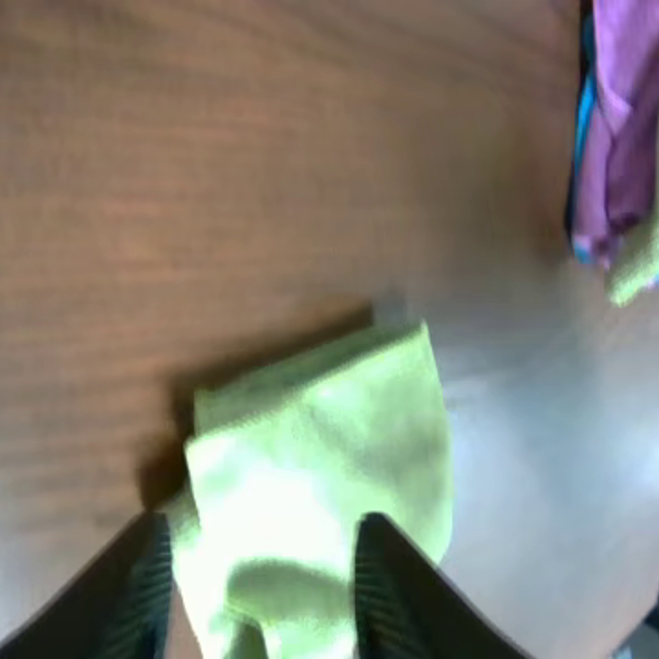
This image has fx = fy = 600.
The green cloth @ (319, 442) - right of the hand or not? Write 1 for yes and 0 for no. Answer: 1
Camera-to-green cloth @ (319, 442) range? Answer: About 9.8 inches
Camera view: the purple cloth @ (648, 30) left or right of the gripper? Answer: Right
